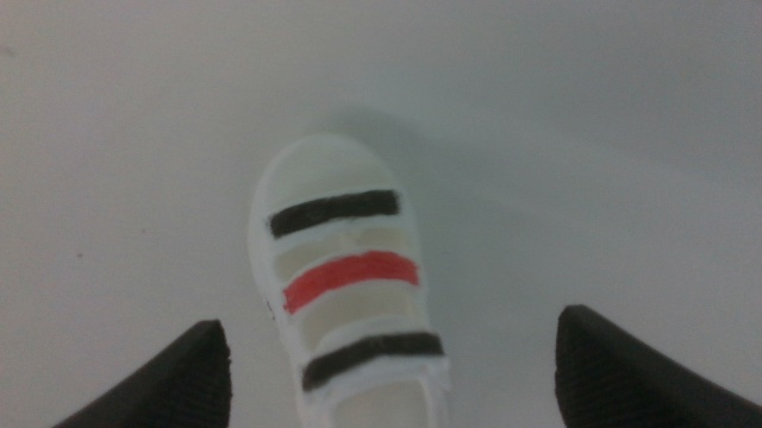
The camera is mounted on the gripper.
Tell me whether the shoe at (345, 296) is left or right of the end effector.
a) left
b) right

a

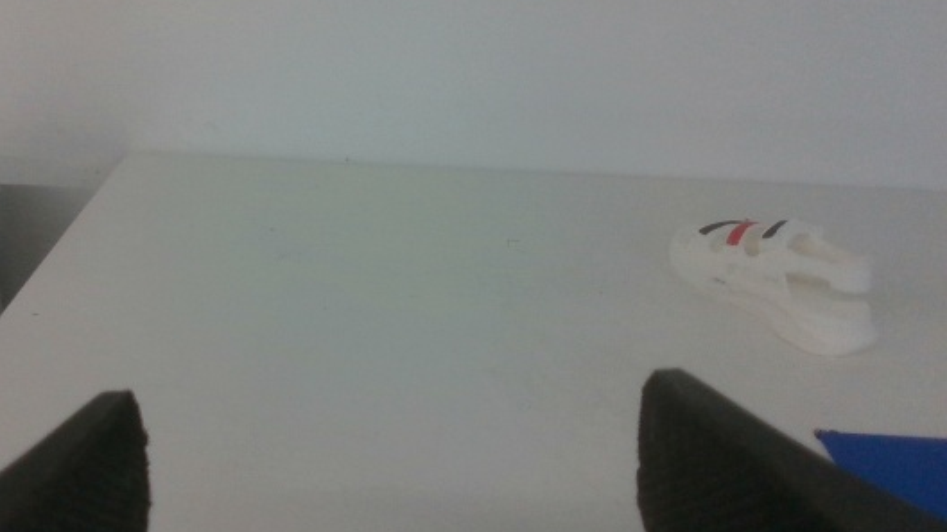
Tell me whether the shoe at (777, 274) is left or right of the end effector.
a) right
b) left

a

